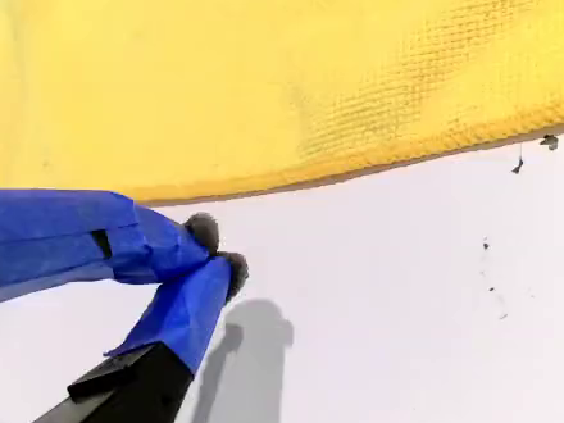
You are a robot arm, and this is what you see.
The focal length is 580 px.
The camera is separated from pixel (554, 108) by 11.8cm.
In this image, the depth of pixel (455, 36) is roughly 13.4cm.
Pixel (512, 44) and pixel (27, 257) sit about 10.8cm from each other.
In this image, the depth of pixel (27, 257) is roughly 8.0cm.
